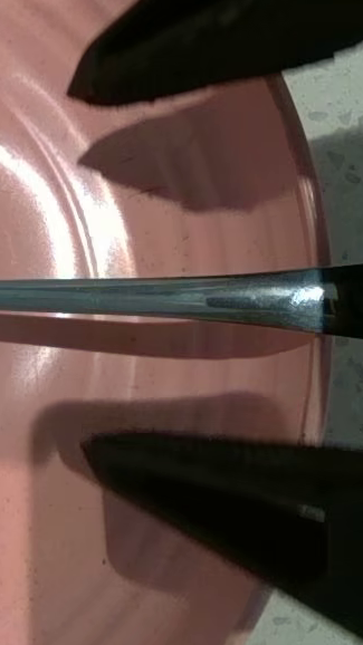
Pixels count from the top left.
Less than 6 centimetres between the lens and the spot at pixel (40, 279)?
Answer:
Nope.
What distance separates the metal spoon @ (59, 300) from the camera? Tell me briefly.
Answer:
The metal spoon @ (59, 300) is at a depth of 12.0 centimetres.
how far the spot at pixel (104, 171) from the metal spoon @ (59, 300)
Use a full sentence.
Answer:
From the spot at pixel (104, 171) to the metal spoon @ (59, 300) it is 3.2 centimetres.
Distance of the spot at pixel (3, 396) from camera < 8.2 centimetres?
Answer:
Nope.
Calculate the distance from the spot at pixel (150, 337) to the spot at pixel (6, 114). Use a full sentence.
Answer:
The estimated distance from the spot at pixel (6, 114) to the spot at pixel (150, 337) is 5.2 centimetres.
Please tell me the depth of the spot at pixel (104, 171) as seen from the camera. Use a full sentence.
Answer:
The range from the camera to the spot at pixel (104, 171) is 13.8 centimetres.
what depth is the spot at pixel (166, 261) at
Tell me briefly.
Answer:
The depth of the spot at pixel (166, 261) is 13.5 centimetres.
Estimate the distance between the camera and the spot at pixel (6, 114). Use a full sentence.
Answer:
The range from the camera to the spot at pixel (6, 114) is 13.9 centimetres.
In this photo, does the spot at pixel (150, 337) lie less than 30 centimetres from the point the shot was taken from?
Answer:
Yep.
